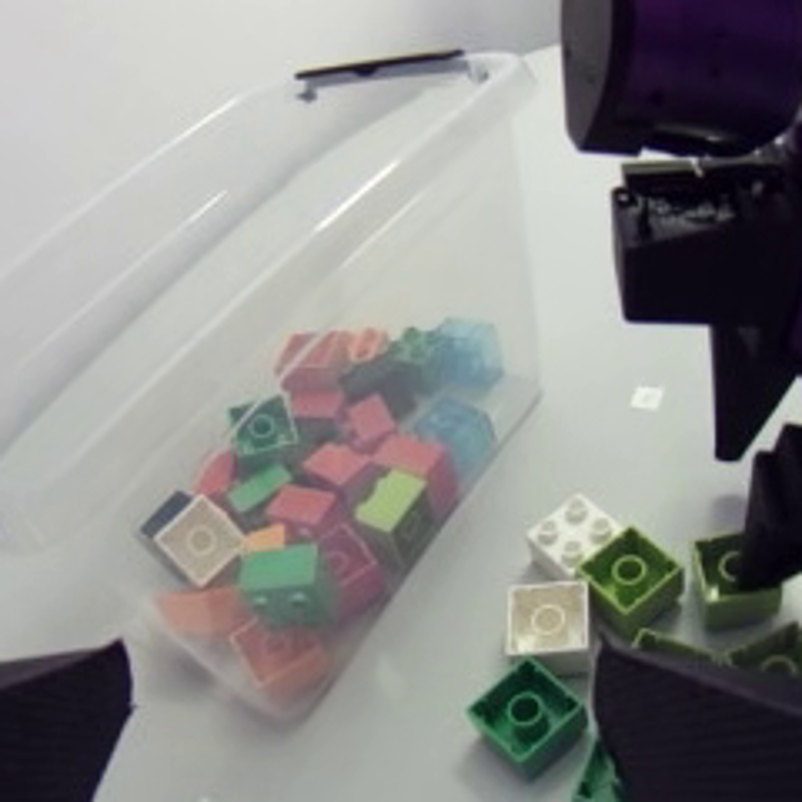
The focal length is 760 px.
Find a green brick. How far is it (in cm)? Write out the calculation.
Pixel: (529, 713)
Opposite edges: (496, 750), (560, 686)
Apparent span = √((560 - 496)² + (750 - 686)²) = 91 px
Physical span ≈ 3.4 cm
Distance from the camera = focal length · physical span / apparent span = 760 · 3.4 / 91 = 28.4 cm
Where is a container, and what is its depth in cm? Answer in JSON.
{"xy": [215, 406], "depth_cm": 21.8}
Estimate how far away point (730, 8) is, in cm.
13.7
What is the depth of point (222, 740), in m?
0.317
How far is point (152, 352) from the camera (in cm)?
37.5
